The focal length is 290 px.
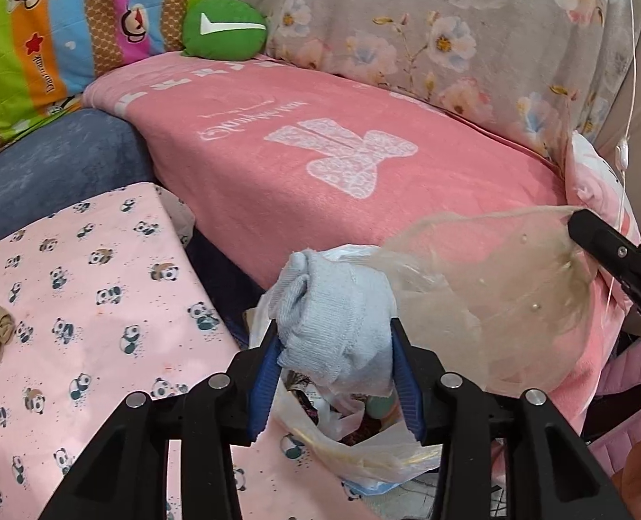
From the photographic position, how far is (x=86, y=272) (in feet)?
0.905

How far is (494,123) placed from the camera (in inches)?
28.01

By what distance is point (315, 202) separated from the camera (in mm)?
386

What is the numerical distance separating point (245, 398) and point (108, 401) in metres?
0.234

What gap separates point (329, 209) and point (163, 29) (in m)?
1.059

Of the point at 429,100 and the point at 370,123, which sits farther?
the point at 429,100

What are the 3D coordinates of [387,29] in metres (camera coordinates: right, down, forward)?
(0.203, -0.722, 0.686)

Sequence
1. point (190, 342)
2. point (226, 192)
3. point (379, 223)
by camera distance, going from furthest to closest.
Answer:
point (226, 192)
point (379, 223)
point (190, 342)

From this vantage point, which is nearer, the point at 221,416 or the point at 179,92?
the point at 221,416

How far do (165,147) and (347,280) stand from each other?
1.874 feet

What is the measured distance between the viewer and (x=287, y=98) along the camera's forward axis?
0.634 m

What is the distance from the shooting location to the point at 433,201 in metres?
0.427

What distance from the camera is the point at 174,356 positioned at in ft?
0.798

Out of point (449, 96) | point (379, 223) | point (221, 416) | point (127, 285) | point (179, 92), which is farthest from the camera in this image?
point (449, 96)

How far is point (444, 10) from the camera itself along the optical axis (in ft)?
1.798

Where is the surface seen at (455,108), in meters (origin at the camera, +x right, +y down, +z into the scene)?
(0.428, -0.480, 0.765)

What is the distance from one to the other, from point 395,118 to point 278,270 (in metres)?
0.475

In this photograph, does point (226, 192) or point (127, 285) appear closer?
point (127, 285)

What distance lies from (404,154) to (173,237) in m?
0.425

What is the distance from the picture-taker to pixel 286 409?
0.215 metres

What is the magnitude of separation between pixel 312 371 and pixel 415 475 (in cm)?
20.5

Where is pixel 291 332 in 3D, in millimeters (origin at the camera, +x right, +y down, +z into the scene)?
(-10, 26, 103)

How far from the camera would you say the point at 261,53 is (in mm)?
997
